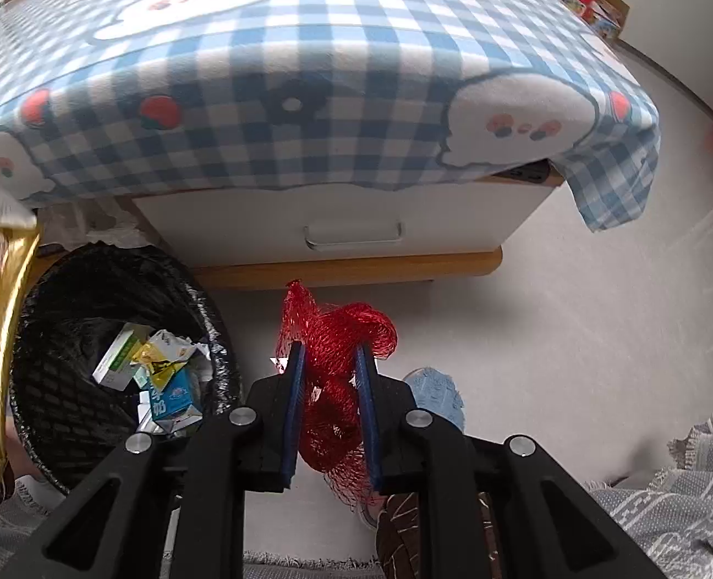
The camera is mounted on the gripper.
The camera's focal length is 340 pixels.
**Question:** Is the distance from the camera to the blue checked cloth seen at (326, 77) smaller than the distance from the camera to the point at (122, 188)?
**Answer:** Yes

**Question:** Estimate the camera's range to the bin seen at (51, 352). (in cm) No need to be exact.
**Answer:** 28 centimetres

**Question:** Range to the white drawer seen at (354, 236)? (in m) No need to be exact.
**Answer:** 0.34 metres

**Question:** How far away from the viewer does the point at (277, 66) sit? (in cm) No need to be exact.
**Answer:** 12 centimetres

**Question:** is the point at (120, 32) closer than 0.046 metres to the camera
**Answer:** No

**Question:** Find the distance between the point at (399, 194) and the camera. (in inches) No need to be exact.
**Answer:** 11 inches

